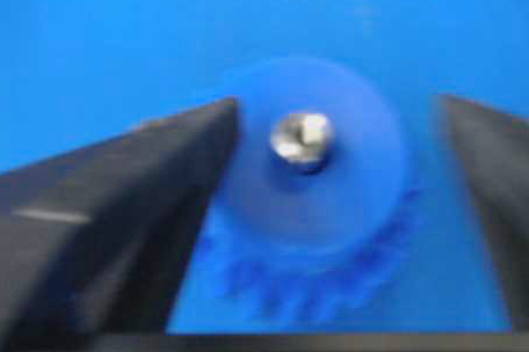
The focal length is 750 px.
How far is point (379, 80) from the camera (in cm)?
23.3
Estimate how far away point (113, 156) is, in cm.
10.6
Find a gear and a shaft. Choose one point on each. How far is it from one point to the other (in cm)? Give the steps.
Gear: at (310, 182), depth: about 16.5 cm
Shaft: at (302, 137), depth: about 16.2 cm
Difference in the image plane: about 1.0 cm
Depth difference = 16.5 - 16.2 = 0.3 cm
Straight-line distance = sqrt(difference in the image plane^2 + depth difference^2) = sqrt(1.0^2 + 0.3^2) = 1.0 cm
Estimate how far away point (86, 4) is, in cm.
23.1
